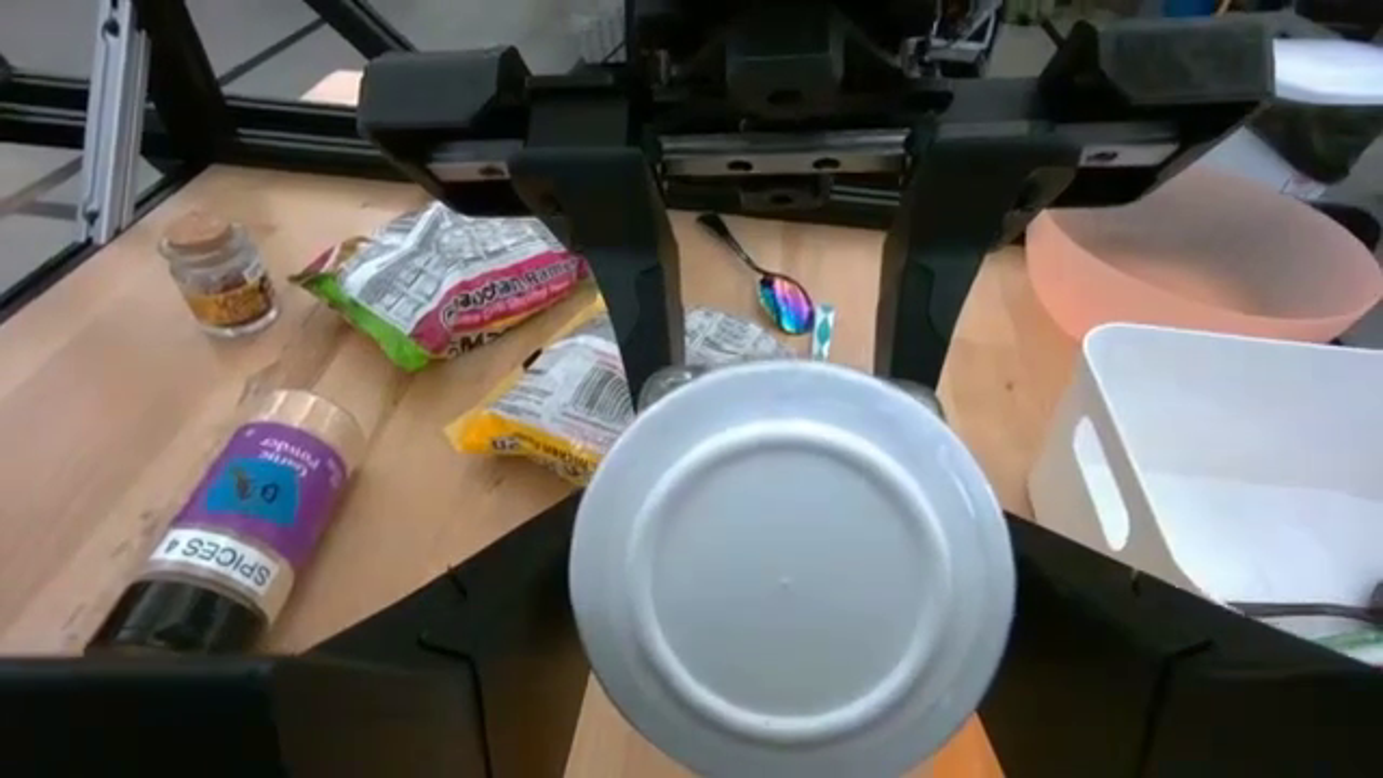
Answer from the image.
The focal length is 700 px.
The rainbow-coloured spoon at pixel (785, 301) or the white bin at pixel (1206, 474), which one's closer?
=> white bin
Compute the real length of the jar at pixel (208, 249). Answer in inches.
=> 2.6
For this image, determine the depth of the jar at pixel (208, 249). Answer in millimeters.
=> 346
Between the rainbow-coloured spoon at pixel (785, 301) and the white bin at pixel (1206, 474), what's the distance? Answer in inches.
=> 9.0
